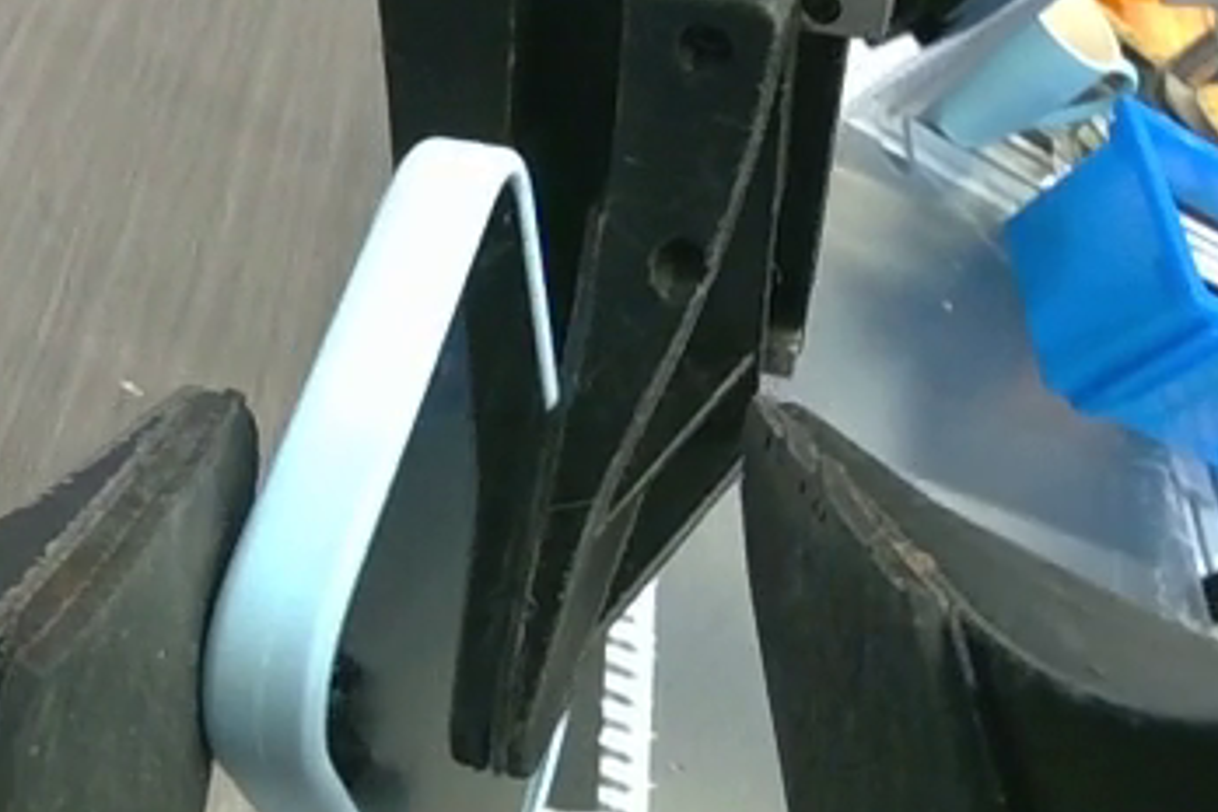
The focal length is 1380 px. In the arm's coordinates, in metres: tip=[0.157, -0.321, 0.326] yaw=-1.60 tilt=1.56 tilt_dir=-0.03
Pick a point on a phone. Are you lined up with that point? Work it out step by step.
Phone: pixel (330, 652)
Spot straight below the gripper: (424, 482)
Error right in the picture: about -0.018 m
Error up in the picture: about -0.032 m
Picture right, in the arm's axes = (cos(yaw), sin(yaw)) = (cos(-1.60), sin(-1.60)) = (-0.029, -1.000)
Picture up, in the arm's axes = (-sin(yaw), cos(yaw)) = (1.000, -0.029)
Move = error right * picture right + error up * picture up = -0.018 * (-0.029, -1.000) + (-0.032) * (1.000, -0.029) = (-0.031, 0.019) m
Target = tip + move = (0.157, -0.321) + (-0.031, 0.019) = (0.126, -0.302) m
Distance to move = sqrt((-0.031)^2 + 0.019^2) = 0.036 m
Lined up (within 0.02 m)? 0.036 >= 0.02, so no
